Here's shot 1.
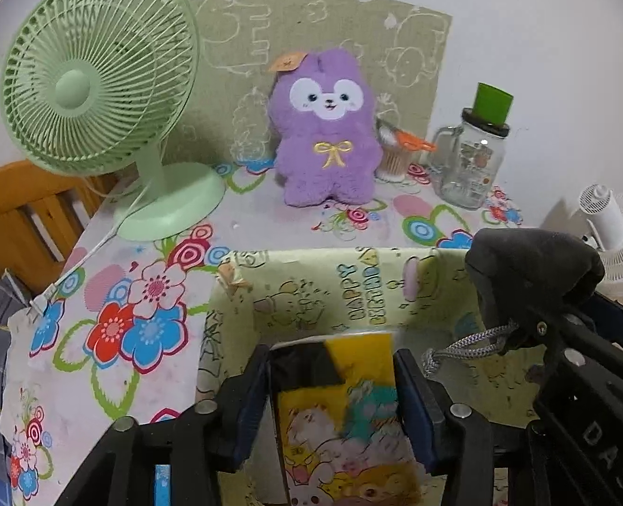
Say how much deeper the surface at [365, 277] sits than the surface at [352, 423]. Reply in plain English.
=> That's about 0.095 meters.
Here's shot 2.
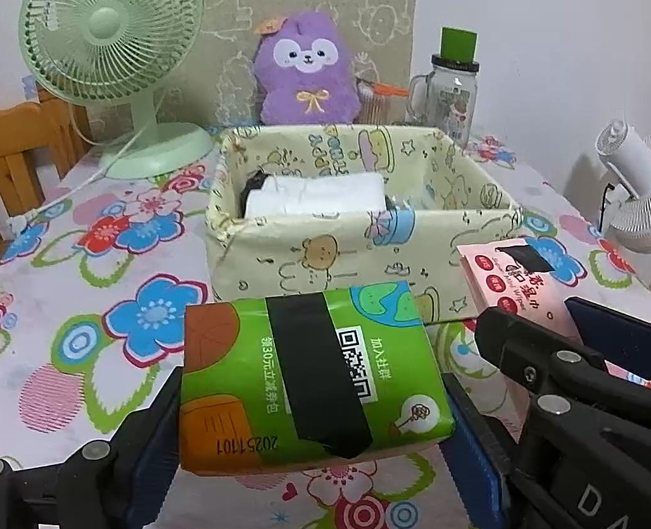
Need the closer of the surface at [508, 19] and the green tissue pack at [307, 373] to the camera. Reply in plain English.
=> The nearer one is the green tissue pack at [307, 373].
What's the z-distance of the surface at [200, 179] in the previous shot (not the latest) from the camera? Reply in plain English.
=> Roughly 0.378 meters.
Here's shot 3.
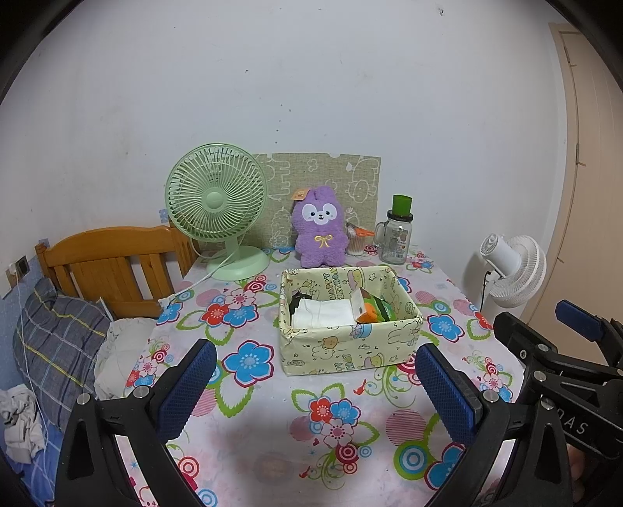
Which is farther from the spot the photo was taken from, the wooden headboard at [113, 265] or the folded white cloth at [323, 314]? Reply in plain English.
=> The wooden headboard lies farther out.
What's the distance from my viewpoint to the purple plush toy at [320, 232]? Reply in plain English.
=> About 0.596 meters.
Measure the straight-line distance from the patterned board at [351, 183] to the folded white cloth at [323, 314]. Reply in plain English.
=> 0.470 meters or so.
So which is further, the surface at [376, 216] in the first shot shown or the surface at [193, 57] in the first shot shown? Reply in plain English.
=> I'd go with the surface at [376, 216] in the first shot shown.
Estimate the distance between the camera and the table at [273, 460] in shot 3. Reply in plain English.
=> Looks like 0.217 meters.
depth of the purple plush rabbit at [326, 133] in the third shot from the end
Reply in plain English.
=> About 0.321 meters.
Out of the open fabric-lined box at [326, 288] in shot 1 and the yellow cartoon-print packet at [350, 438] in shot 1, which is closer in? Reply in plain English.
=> The yellow cartoon-print packet, by the look of it.
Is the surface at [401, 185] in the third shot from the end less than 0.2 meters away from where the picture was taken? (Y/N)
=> N
